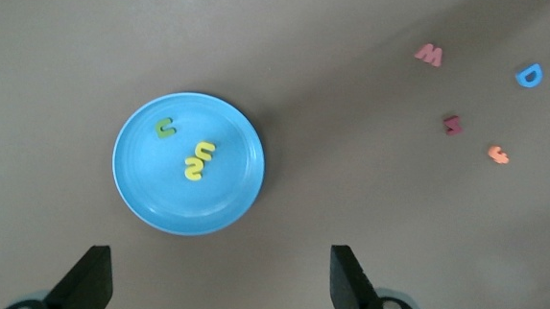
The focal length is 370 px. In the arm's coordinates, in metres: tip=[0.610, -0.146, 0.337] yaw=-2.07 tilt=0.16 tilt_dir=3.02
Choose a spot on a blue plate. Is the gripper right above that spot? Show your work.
Blue plate: pixel (173, 203)
Where the gripper would land: (222, 103)
Offset right in the picture ~ -0.073 m
Offset up in the picture ~ -0.142 m
Picture right, in the arm's axes = (cos(yaw), sin(yaw)) = (cos(-2.07), sin(-2.07)) = (-0.479, -0.878)
Picture up, in the arm's axes = (-sin(yaw), cos(yaw)) = (0.878, -0.479)
Move = offset right * picture right + offset up * picture up = -0.073 * (-0.479, -0.878) + (-0.142) * (0.878, -0.479) = (-0.090, 0.132) m
Goal = tip + move = (0.610, -0.146) + (-0.090, 0.132) = (0.520, -0.014) m
Length of the move = sqrt((-0.090)**2 + 0.132**2) = 0.160 m
Lined up (within 0.02 m)? 0.160 >= 0.02, so no
